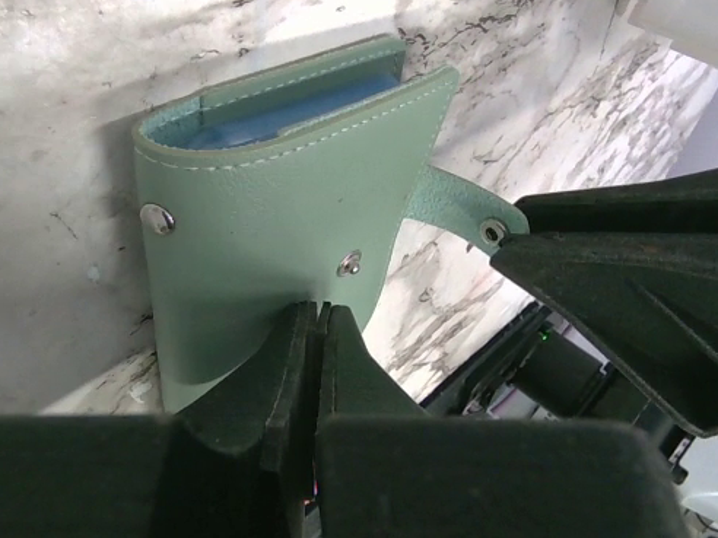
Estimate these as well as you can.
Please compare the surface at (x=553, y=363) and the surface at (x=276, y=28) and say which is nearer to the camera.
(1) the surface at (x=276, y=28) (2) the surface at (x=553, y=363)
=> 1
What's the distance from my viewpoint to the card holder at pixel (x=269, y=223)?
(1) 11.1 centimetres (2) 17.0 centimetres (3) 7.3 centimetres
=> 1
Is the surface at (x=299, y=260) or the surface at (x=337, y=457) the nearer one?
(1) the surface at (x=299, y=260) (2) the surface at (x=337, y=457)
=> 2
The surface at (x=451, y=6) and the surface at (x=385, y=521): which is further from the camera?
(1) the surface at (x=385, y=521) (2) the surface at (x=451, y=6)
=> 2
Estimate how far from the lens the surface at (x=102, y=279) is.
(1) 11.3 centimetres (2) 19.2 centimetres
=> 1
